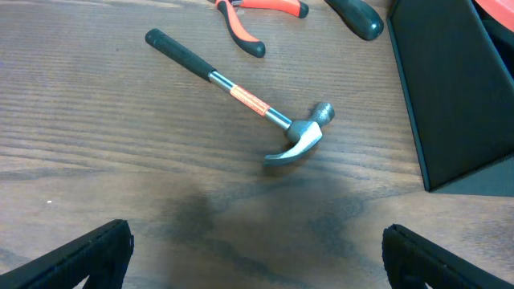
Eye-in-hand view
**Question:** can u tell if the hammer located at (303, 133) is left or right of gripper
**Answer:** right

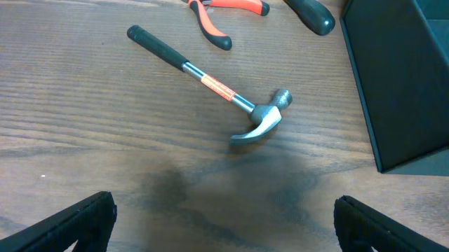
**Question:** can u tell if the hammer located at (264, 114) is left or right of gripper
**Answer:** right

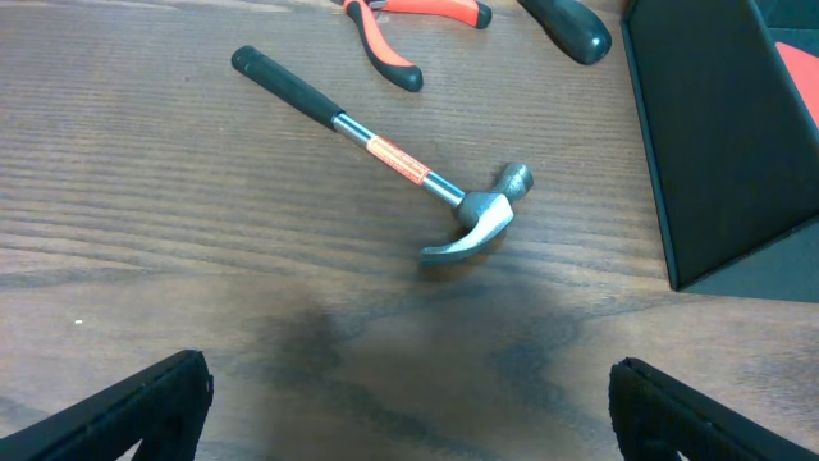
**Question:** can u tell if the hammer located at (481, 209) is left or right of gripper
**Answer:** right

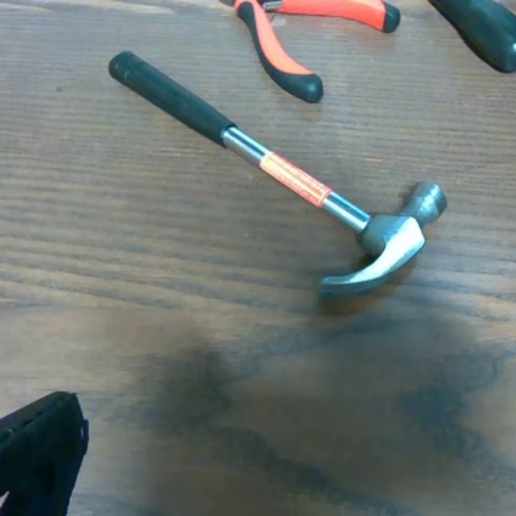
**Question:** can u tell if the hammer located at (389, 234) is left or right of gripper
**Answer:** right

